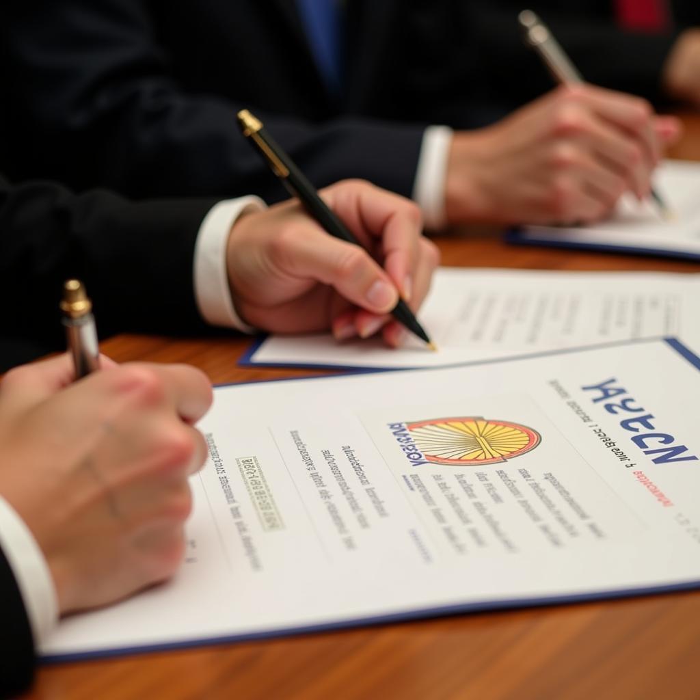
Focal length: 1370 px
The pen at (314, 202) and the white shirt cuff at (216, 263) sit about 6 cm from each other.
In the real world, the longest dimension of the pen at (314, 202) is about 14 cm.
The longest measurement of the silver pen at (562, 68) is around 15 cm.
